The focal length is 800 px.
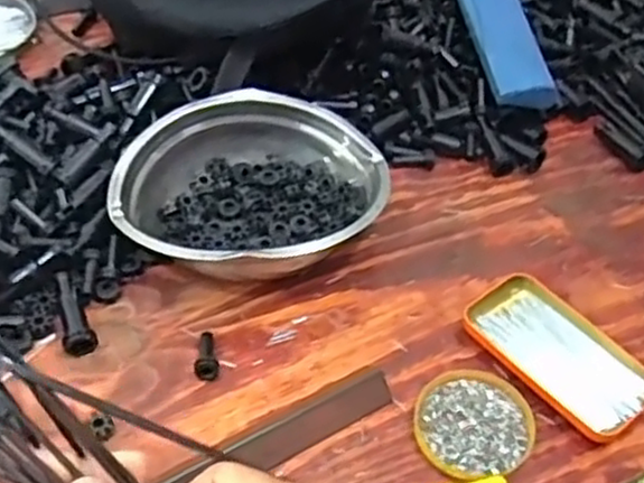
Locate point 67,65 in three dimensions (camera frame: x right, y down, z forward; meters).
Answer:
(-0.250, -0.172, 0.809)

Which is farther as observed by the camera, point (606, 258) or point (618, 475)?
point (606, 258)

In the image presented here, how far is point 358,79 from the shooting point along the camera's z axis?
0.799 m

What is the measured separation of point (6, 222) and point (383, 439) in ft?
1.131

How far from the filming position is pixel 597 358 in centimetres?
60.8

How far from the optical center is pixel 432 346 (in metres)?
0.615

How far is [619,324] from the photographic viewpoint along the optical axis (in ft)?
2.077

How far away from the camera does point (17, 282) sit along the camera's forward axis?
0.612 metres

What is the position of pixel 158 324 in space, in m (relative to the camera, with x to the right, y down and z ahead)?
(-0.126, 0.064, 0.618)

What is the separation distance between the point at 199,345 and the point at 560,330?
0.925ft

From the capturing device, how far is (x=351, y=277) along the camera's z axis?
66.4cm

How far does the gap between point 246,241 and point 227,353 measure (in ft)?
0.365

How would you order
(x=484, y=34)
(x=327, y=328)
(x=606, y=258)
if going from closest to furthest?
(x=327, y=328)
(x=606, y=258)
(x=484, y=34)

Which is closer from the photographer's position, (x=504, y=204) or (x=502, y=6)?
(x=504, y=204)

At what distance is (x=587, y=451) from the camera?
21.84 inches

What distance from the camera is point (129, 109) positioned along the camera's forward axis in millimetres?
741

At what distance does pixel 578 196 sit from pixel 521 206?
0.232 ft

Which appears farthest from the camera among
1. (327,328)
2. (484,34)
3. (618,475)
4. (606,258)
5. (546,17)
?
(546,17)

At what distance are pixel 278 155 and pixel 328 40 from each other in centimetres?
17.7

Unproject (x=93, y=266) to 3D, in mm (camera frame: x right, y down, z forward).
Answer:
(-179, 20, 633)

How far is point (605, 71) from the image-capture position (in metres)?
0.864

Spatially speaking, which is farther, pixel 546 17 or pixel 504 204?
pixel 546 17

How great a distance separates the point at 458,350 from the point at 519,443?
9.0 centimetres
